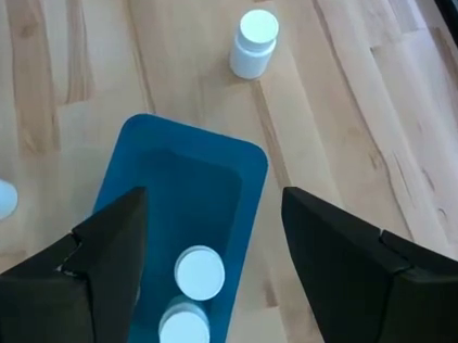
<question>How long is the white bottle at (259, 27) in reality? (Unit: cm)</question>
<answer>7.3 cm.</answer>
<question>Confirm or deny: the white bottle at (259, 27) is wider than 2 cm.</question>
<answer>Yes.</answer>
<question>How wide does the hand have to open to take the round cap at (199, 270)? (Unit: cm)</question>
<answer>3.6 cm.</answer>
